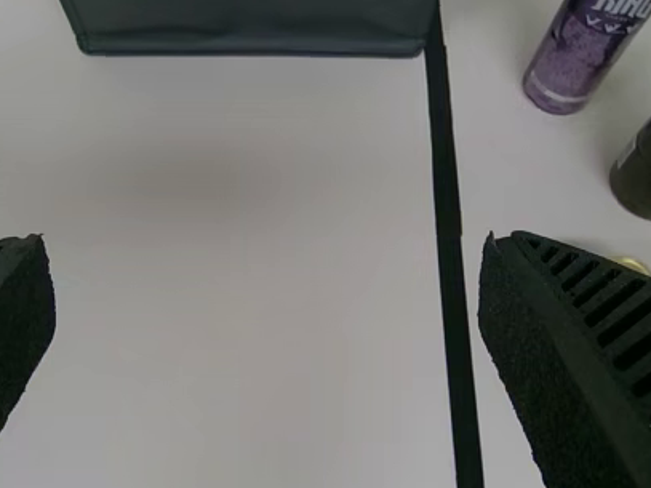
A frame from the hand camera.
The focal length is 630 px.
Depth of the spot at (589, 444) from the viewer (metres)? Format: JSON

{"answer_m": 0.074}

Say how far the spot at (344, 224) is from the spot at (439, 418). Answer in metres. Format: JSON

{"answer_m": 0.151}

Is the spot at (266, 472) more remote from the camera than the spot at (480, 242)? Format: JSON

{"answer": false}

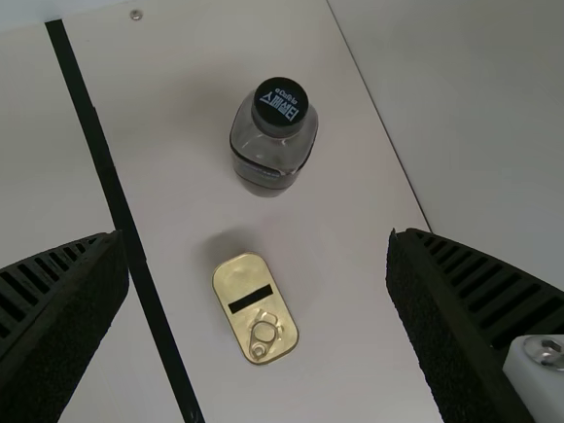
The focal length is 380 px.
Depth of the spot at (47, 248) from the viewer (metres)? Format: JSON

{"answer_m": 0.385}

Say how far the spot at (457, 47) is from the spot at (15, 210). Answer in metres. Format: JSON

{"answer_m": 0.444}

Is the spot at (88, 34) more remote from the camera than the spot at (457, 47)? Format: JSON

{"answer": true}

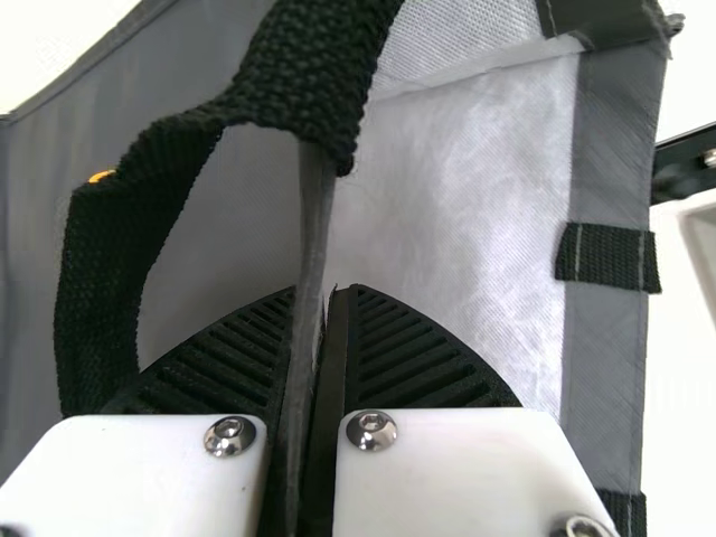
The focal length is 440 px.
Depth of the spot at (686, 165) from the viewer (metres)? Format: JSON

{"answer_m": 0.284}

Say how far the spot at (686, 165) is from the spot at (690, 220). Answer in metres. Format: JSON

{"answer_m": 0.147}

Is the spot at (668, 184) more remote from the camera than the spot at (681, 297)? Format: JSON

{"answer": false}

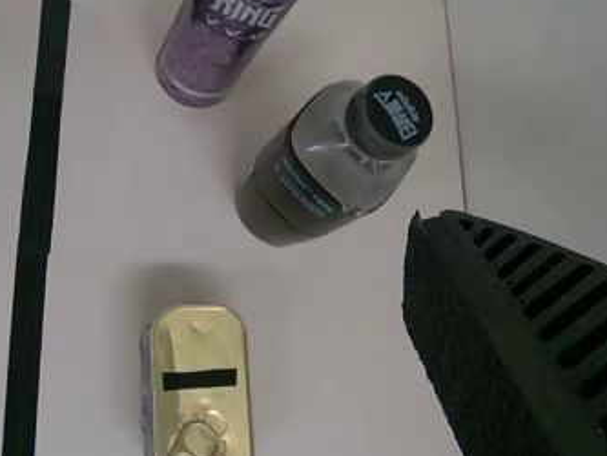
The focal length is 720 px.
Depth of the spot at (447, 298) from the viewer (metres)? Format: JSON

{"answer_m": 0.101}

Say how far the spot at (252, 327) is from the spot at (314, 303). Answer in metres. Format: JSON

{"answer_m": 0.047}

Is the spot at (172, 396) more remote from the camera than the spot at (214, 256)? Format: JSON

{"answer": false}

